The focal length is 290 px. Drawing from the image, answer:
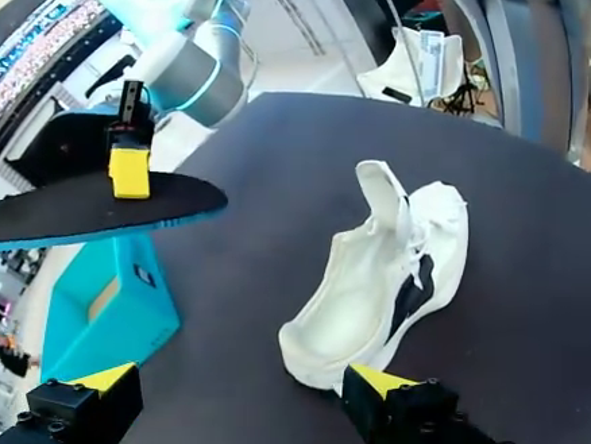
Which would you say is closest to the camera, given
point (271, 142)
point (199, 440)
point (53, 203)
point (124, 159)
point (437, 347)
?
point (53, 203)

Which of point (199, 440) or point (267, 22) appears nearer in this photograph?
point (199, 440)

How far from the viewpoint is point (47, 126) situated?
17.0 cm

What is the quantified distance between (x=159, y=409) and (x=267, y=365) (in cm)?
20.8

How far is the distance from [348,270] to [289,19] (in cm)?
412.2

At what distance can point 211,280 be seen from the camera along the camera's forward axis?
0.49 metres

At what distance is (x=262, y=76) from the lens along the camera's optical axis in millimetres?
4164

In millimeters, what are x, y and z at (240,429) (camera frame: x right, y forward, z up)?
(-58, 283, -257)

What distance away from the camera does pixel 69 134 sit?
0.18 m

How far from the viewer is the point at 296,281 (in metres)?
0.41

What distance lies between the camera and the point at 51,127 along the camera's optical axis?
172mm

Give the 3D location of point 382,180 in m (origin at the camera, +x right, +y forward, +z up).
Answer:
(0.075, 0.237, 0.037)

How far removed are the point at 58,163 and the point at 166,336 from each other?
1.182 ft

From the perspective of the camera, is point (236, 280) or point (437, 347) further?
point (236, 280)

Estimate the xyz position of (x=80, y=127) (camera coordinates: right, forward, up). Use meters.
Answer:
(-0.181, 0.188, 0.092)

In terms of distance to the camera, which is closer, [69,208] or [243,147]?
[69,208]

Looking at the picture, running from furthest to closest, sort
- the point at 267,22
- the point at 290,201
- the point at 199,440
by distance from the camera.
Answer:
the point at 267,22, the point at 290,201, the point at 199,440

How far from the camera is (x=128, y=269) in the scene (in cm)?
43.7

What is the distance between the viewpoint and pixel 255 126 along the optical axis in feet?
2.77

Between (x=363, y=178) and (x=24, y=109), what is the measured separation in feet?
24.51

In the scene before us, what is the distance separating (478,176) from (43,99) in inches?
293.82

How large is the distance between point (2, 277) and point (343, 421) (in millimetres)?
7459

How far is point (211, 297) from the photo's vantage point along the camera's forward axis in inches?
18.19
